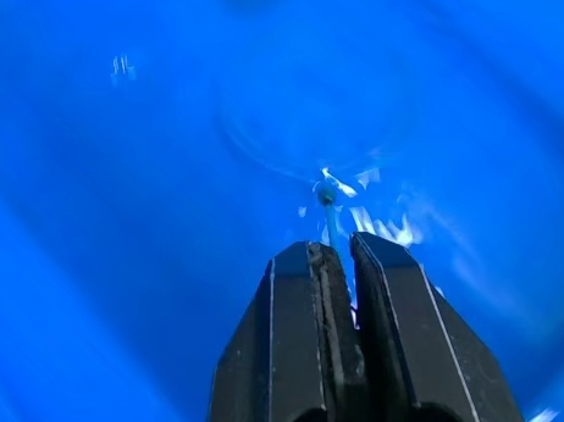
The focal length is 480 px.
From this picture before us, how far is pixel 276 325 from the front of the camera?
0.065 m

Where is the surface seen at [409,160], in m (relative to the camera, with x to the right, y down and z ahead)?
(0.043, -0.017, 0.160)

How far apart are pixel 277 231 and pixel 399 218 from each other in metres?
0.040

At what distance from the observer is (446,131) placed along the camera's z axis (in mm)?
163

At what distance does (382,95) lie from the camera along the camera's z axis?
167 mm

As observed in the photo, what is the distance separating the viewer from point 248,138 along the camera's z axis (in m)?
0.161

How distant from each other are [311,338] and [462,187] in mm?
114

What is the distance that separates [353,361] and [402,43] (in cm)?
14.1

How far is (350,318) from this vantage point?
7.1 centimetres

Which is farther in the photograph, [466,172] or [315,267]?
[466,172]

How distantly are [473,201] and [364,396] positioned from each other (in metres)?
0.112

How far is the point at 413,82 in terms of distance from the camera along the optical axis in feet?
0.553

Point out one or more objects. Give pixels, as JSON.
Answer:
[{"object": "net", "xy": [316, 126]}]

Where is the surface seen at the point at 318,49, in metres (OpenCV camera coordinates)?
(0.013, -0.058, 0.172)

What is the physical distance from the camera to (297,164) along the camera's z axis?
0.517 ft

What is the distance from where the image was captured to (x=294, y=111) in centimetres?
16.4

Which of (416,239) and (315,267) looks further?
(416,239)
